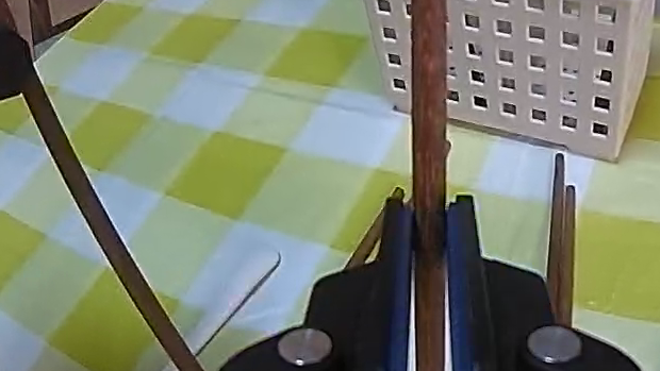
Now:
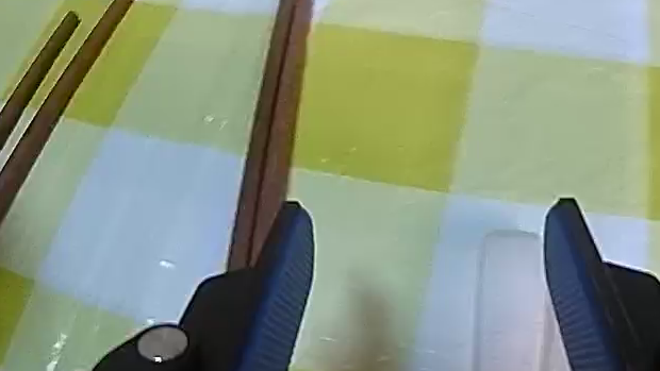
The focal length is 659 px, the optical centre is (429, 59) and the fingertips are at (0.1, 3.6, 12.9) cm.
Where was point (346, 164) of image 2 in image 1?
[609, 306]
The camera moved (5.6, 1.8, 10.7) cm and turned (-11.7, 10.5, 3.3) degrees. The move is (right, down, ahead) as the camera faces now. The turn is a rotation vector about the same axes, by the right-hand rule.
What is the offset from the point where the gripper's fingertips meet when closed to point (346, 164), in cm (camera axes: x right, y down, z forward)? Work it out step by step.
In image 1: (609, 306)
Lens distortion: too large to triangulate
Depth ≈ 18.8 cm
Right of the camera = (x - centre x) · depth / focal length = (346 - 429) · 18.8 / 659 = -2.4 cm
Down from the camera = (y - centre y) · depth / focal length = (164 - 59) · 18.8 / 659 = 3.0 cm
Offset = (right, down, depth) - fingertips = (-2.4, 3.0, 18.8) - (0.1, 3.6, 12.9) = (-2.5, -0.6, 5.9) cm
Would closing now pinch that exact spot? no
